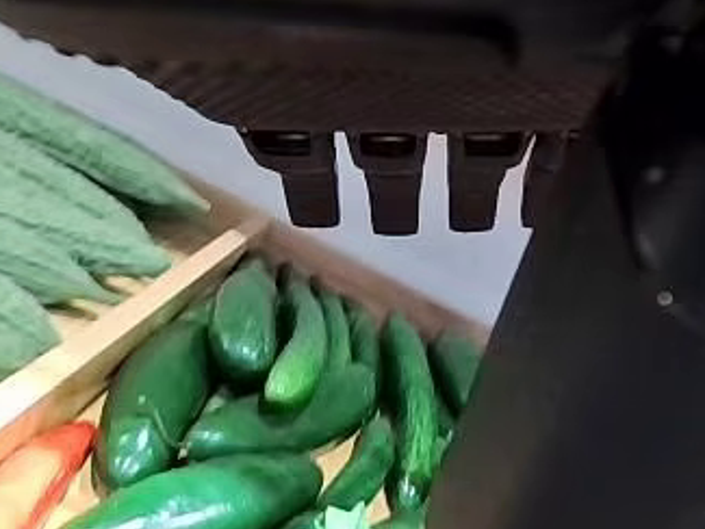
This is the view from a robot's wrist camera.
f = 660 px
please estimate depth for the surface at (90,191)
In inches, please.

20.9 in

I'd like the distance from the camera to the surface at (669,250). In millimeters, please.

51 mm

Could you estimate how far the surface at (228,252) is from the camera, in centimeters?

53.7 cm

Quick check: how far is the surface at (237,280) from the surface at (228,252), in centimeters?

7.8 cm

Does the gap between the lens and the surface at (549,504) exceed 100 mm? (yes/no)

no

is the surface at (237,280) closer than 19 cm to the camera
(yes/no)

no

